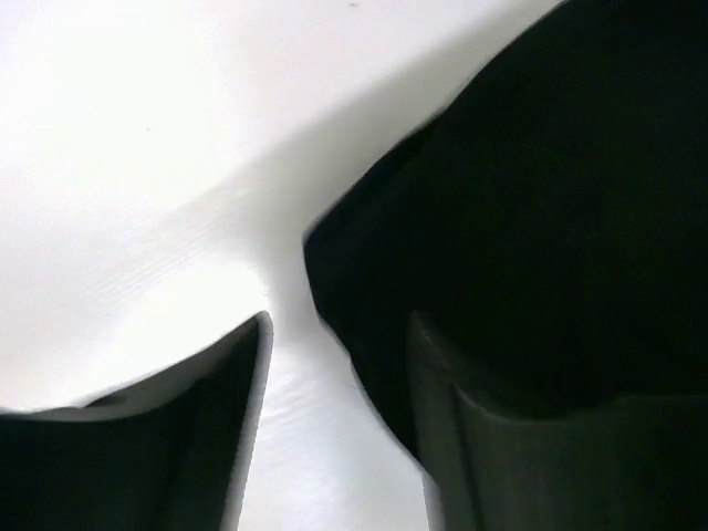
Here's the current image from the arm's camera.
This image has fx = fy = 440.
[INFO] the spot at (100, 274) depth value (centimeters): 23.3
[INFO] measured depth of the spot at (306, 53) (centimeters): 23.0
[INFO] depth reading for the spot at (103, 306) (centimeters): 23.4
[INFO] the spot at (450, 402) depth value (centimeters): 8.7
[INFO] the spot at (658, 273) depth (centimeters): 23.8
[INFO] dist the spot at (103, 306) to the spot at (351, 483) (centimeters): 17.1
